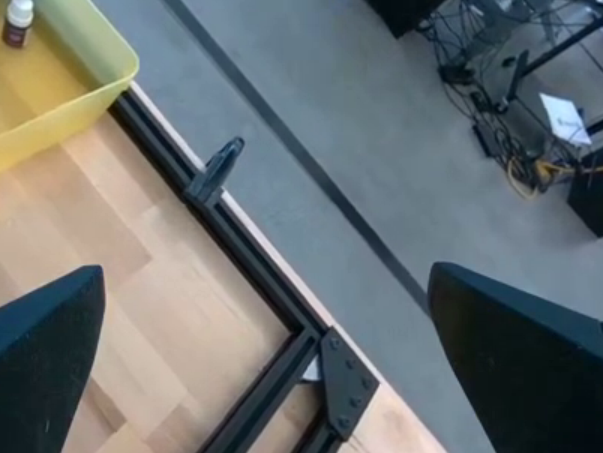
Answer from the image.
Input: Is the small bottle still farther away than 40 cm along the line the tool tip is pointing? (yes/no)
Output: No
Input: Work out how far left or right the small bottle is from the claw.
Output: Left: 16.3 cm
